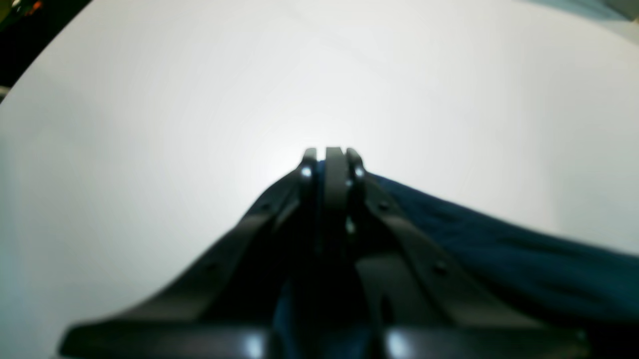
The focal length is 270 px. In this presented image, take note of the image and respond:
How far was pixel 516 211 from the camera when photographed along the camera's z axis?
0.25 meters

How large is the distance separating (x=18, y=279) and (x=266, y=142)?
0.22m

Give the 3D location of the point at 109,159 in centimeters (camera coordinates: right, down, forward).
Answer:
(-20.8, -2.2, 26.0)

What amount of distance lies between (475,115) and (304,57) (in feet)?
0.71

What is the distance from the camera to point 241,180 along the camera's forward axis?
9.94 inches

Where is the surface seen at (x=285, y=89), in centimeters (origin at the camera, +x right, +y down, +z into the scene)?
(-4.6, -10.9, 31.6)

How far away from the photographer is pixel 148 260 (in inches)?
8.41

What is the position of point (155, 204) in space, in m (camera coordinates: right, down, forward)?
(-0.150, 0.019, 0.238)

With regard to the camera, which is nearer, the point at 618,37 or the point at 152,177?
the point at 152,177

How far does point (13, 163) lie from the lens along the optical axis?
9.82 inches

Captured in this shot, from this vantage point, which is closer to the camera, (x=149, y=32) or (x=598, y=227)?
(x=598, y=227)

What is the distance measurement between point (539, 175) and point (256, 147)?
283 mm

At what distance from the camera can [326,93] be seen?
31.5 cm

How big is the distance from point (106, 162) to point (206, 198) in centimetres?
11.0

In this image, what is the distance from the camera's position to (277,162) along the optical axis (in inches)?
10.39

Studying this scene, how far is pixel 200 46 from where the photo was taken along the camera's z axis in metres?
0.35

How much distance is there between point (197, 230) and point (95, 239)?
0.08 meters

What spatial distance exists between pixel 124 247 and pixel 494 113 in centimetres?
38.8

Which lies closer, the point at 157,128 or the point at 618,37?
the point at 157,128

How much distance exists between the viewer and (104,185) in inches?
9.68

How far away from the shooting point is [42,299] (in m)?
0.20
